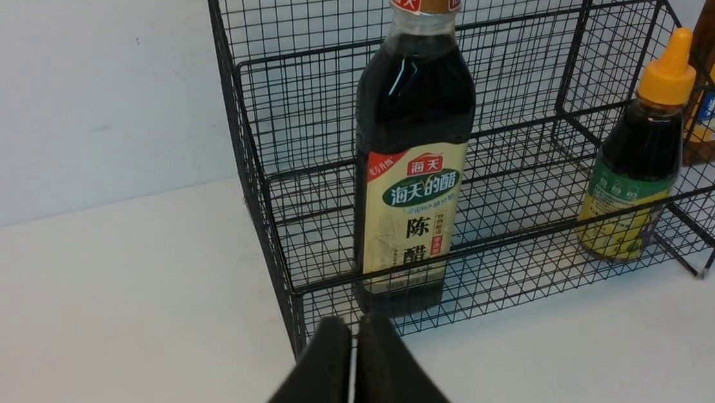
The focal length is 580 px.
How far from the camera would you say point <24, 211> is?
22.0 in.

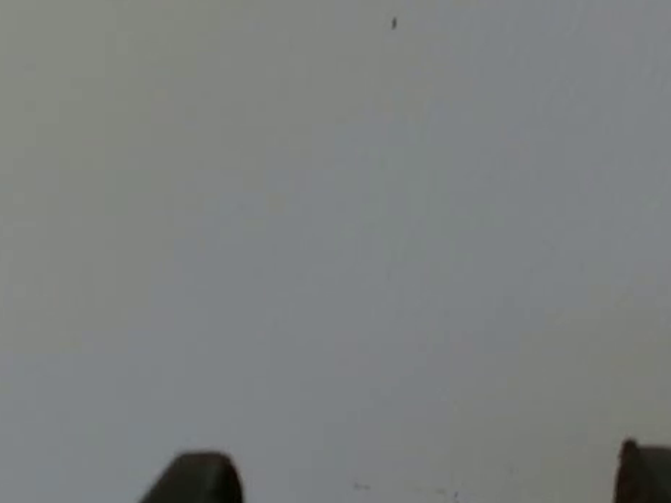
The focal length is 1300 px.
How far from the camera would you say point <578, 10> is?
8.3 in.

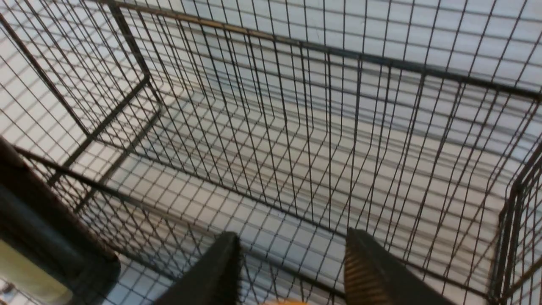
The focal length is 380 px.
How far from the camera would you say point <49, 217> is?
8.8 in.

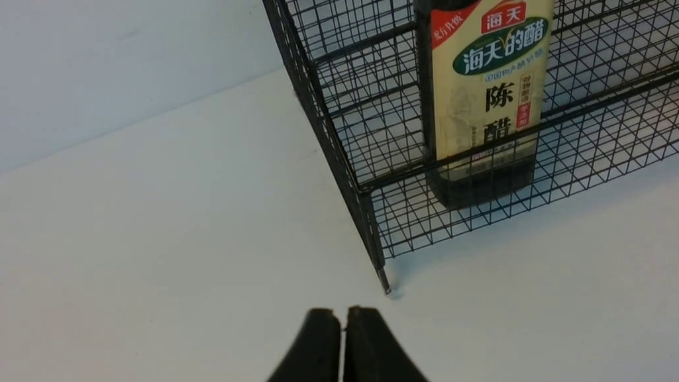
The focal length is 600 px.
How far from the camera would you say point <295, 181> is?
19.3 in.

